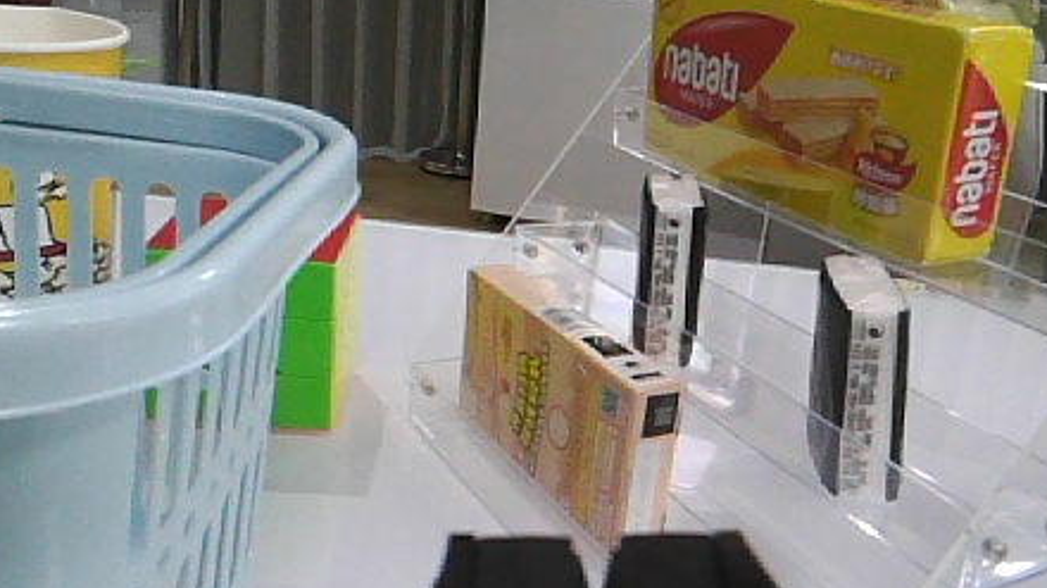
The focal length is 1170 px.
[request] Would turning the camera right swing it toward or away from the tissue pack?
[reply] Toward.
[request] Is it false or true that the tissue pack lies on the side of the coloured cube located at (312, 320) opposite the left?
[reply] True.
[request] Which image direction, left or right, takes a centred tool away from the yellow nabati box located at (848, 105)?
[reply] Left.
